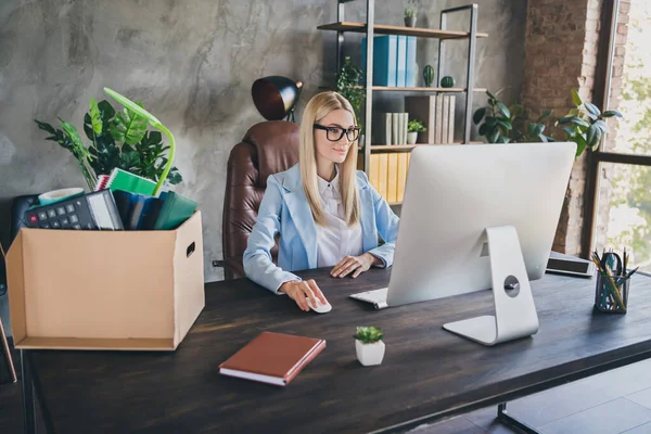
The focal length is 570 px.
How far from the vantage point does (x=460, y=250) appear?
135cm

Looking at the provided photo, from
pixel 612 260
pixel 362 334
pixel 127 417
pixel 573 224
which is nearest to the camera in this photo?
pixel 127 417

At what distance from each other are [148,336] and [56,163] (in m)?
2.25

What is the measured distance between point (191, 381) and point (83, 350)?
29cm

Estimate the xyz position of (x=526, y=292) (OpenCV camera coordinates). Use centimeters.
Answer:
(49, 18, 139)

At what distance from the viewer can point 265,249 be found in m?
1.88

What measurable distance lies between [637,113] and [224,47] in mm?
2950

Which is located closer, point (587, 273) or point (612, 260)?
point (612, 260)

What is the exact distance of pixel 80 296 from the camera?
123 centimetres

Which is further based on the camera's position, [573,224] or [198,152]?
[573,224]

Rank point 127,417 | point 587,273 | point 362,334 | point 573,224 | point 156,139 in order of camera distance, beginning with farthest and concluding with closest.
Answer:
point 573,224 > point 156,139 > point 587,273 > point 362,334 > point 127,417

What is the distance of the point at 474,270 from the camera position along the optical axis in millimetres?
1404

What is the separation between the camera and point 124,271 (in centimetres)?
122

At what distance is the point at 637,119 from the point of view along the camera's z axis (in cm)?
413

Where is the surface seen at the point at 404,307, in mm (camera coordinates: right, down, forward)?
(213, 245, 1558)

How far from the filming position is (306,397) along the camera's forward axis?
41.6 inches

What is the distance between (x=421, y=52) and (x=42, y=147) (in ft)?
8.61

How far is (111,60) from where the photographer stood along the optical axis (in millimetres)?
3205

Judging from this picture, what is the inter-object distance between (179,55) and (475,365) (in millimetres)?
2767

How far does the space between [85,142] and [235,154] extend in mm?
1112

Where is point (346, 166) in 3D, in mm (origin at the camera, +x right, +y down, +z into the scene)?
(80, -191, 2178)

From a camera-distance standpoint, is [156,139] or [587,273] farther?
[156,139]

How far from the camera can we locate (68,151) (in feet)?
10.4
